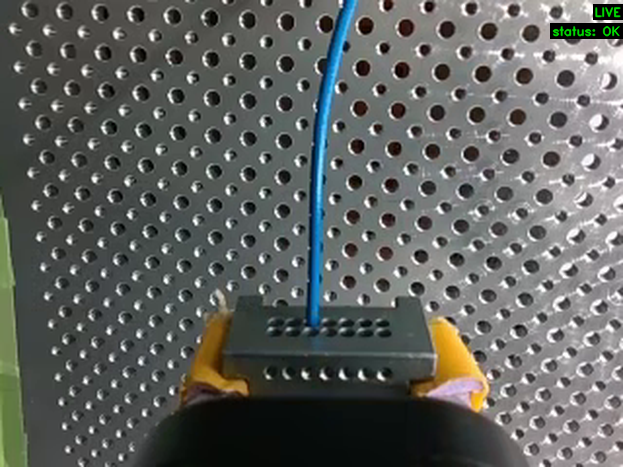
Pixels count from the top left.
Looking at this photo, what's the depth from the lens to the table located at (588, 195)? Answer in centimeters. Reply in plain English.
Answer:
It's 30.9 centimeters away.
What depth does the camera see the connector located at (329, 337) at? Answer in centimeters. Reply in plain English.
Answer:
About 11.3 centimeters from the camera.
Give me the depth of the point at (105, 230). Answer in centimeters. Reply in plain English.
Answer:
That's 35.6 centimeters.
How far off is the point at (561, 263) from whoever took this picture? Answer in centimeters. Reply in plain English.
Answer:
32.0 centimeters from the camera.
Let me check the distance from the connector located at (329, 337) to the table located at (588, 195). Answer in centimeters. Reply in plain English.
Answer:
About 24.6 centimeters, straight-line.
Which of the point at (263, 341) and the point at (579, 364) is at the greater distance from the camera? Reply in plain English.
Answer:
The point at (579, 364) is the more distant one.
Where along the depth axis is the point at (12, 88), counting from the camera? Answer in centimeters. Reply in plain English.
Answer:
About 33.6 centimeters.
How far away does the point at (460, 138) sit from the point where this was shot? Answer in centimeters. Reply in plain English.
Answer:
Depth: 30.7 centimeters.
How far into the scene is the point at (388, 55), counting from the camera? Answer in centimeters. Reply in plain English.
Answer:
I'd estimate 29.9 centimeters.
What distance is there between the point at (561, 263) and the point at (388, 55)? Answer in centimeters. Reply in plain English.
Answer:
Best guess: 14.6 centimeters.
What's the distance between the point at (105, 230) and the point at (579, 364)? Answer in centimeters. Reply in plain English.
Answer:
Close to 29.0 centimeters.
